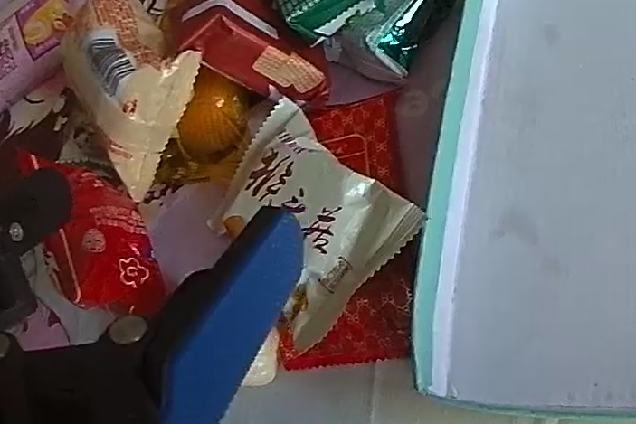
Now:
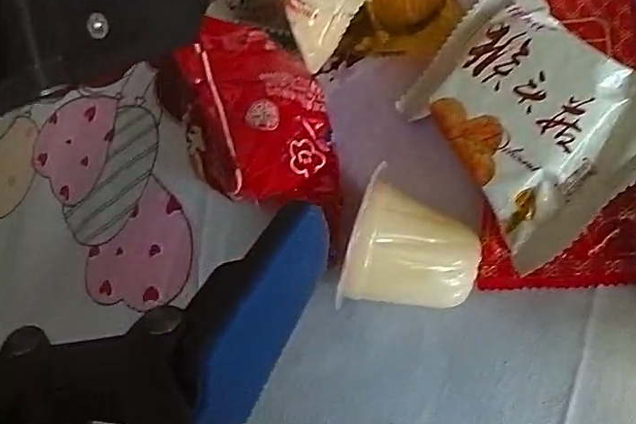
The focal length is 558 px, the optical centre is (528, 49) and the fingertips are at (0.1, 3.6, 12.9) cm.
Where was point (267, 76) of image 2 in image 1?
[95, 209]
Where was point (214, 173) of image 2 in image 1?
[66, 288]
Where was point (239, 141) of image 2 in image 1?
[78, 262]
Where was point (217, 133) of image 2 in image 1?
[63, 256]
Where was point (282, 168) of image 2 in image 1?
[113, 281]
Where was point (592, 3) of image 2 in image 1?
[354, 120]
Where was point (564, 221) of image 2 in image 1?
[330, 310]
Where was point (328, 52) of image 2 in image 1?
[147, 184]
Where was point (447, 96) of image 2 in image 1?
[234, 214]
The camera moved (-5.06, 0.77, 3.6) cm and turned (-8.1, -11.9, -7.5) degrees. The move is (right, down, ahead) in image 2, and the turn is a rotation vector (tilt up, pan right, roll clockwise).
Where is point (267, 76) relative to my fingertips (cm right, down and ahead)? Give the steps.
Match in image 1: (95, 209)
Lens distortion: too large to triangulate
Estimated depth ≈ 14.8 cm
Right of the camera ≈ -7.5 cm
Down from the camera ≈ 0.8 cm
Offset = (right, down, depth) - fingertips = (-7.5, 0.8, 14.8) - (0.1, 3.6, 12.9) = (-7.6, -2.8, 1.9) cm
If I closed now, would that point be between the fingertips? no
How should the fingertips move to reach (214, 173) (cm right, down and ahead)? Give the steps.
Match in image 1: (66, 288)
Lens distortion: too large to triangulate
Estimated depth ≈ 13.2 cm
Right of the camera ≈ -8.5 cm
Down from the camera ≈ 3.4 cm
Offset = (right, down, depth) - fingertips = (-8.5, 3.4, 13.2) - (0.1, 3.6, 12.9) = (-8.6, -0.2, 0.3) cm
If I closed now, would that point be between the fingertips? no
